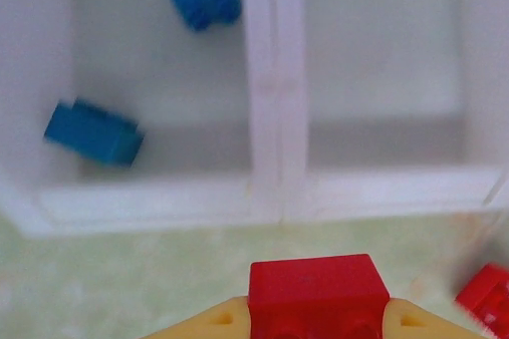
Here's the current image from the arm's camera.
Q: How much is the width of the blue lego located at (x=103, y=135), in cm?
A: 2.4 cm
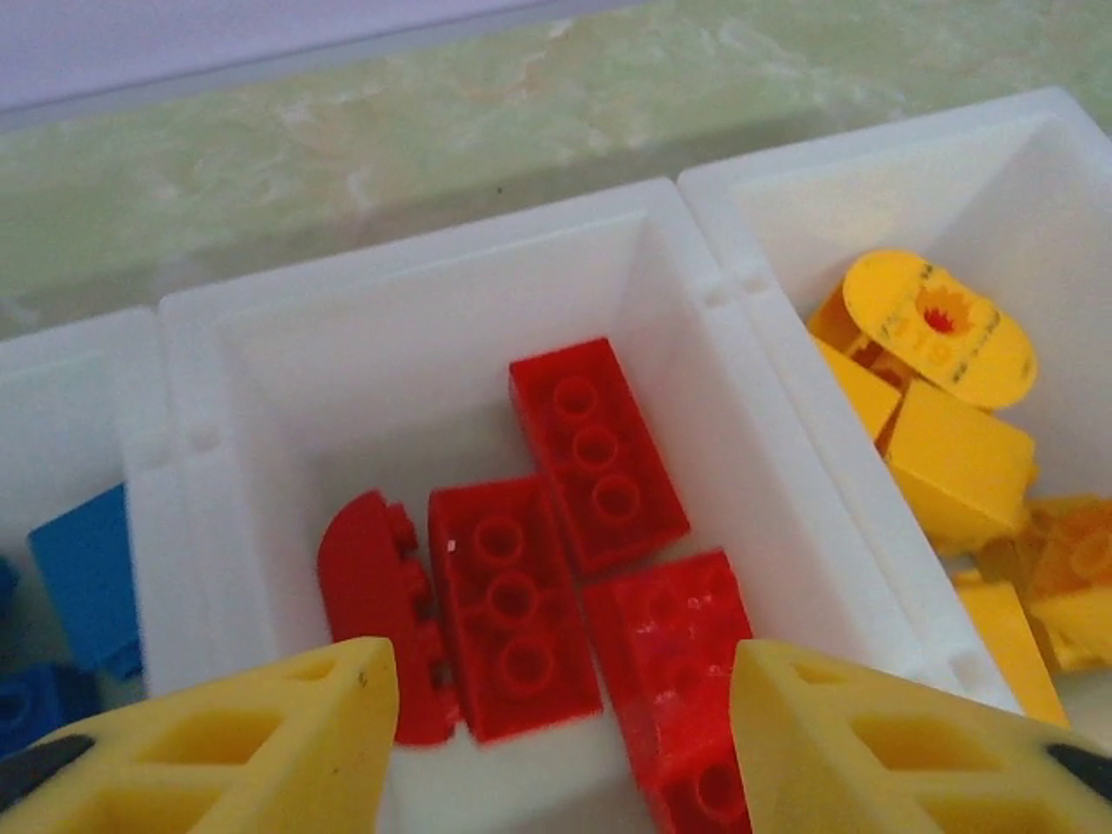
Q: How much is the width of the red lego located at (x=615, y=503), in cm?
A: 3.2 cm
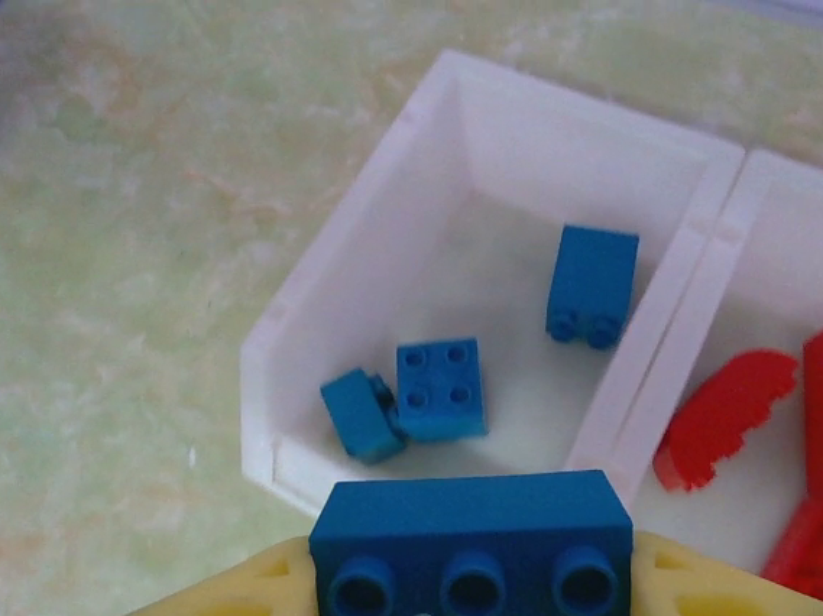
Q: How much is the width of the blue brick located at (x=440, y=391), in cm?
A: 3.2 cm
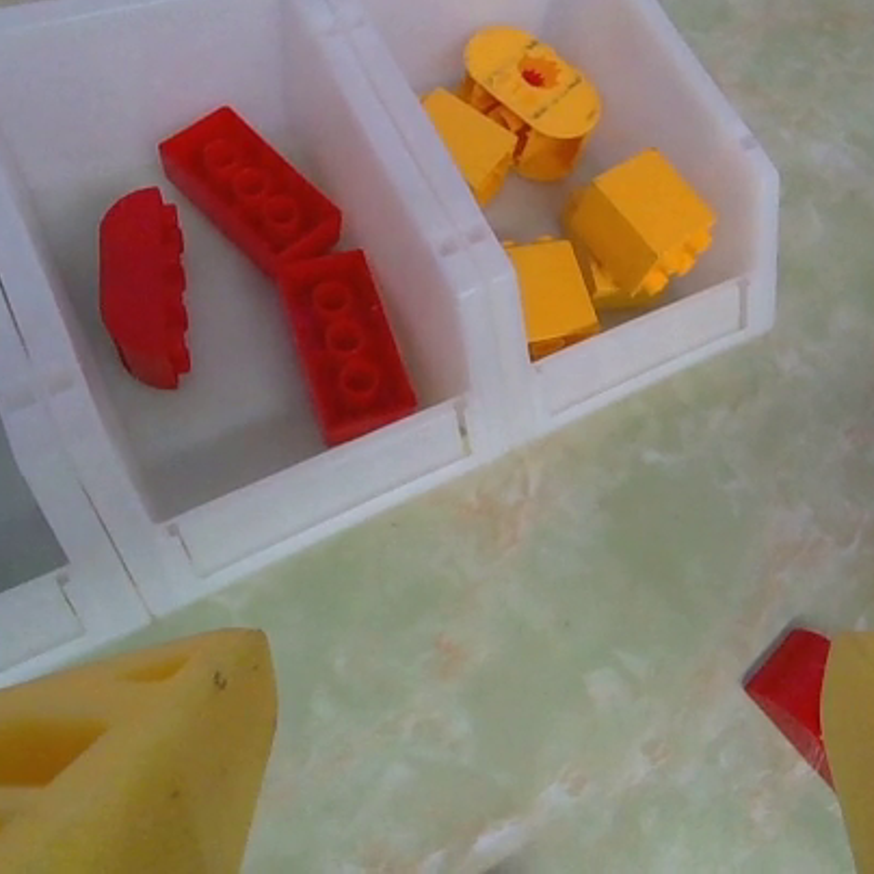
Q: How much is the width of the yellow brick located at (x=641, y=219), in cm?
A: 4.8 cm
